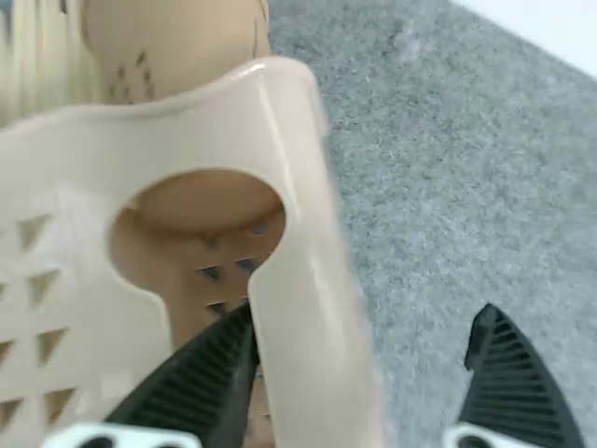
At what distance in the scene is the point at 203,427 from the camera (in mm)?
80

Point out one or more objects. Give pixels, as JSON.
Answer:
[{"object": "basket", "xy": [281, 140]}]

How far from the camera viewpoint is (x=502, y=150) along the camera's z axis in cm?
24.3

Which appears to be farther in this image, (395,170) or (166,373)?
(395,170)

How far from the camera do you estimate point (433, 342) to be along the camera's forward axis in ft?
0.714

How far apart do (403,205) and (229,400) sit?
163 mm

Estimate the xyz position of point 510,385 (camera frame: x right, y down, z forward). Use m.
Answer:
(0.042, 0.033, 0.087)

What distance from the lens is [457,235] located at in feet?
0.754

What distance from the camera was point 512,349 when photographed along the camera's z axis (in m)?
0.097

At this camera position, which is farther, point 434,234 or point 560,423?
point 434,234

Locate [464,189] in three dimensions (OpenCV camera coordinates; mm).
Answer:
(87, -20, 236)

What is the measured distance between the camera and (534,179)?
0.243m

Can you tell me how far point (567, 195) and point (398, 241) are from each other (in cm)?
10.6

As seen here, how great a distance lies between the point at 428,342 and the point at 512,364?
0.422ft

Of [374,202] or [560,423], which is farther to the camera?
[374,202]

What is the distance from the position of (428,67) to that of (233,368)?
213 millimetres

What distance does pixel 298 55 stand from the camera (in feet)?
0.773

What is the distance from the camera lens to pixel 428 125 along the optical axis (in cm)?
23.9
